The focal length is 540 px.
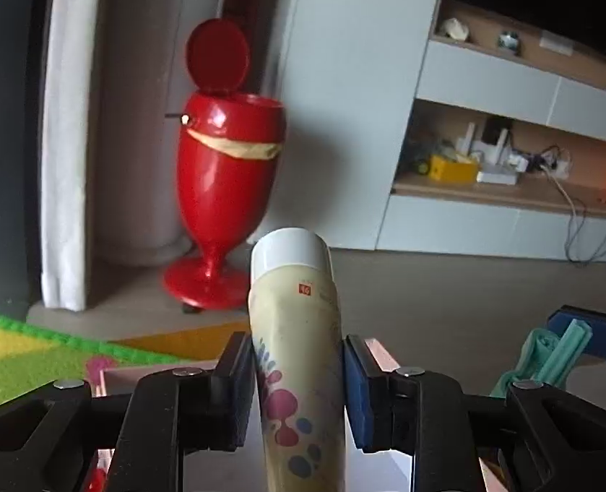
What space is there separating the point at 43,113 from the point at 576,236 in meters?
2.053

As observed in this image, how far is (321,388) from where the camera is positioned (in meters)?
0.132

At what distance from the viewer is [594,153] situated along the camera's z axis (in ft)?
7.525

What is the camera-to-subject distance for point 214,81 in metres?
1.301

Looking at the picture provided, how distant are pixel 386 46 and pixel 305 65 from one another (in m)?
0.257

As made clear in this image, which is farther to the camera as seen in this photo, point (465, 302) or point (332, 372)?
point (465, 302)

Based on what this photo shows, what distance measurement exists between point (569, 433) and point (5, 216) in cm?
126.1

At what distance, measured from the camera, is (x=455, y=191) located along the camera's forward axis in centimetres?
193.6

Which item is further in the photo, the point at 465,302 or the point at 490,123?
the point at 490,123

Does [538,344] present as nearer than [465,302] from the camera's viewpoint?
Yes

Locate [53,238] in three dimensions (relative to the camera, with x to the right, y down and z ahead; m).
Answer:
(-0.579, -0.012, 1.167)

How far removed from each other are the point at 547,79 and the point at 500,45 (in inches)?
8.43

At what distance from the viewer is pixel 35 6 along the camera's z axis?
3.005 feet

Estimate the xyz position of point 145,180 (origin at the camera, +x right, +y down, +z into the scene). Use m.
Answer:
(-0.419, -0.173, 1.391)

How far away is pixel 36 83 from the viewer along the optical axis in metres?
0.999

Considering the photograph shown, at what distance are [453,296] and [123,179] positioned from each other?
1.101m

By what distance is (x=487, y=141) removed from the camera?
2151 millimetres

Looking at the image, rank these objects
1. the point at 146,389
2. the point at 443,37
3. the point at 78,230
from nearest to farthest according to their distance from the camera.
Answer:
the point at 146,389, the point at 78,230, the point at 443,37

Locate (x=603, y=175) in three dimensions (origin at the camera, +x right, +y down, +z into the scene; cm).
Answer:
(148.5, -33.1, 236.1)

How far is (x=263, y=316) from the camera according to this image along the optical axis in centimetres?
14.9

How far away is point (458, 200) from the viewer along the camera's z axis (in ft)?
6.244

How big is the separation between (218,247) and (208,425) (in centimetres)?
127.3

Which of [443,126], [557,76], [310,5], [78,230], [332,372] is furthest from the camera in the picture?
[443,126]
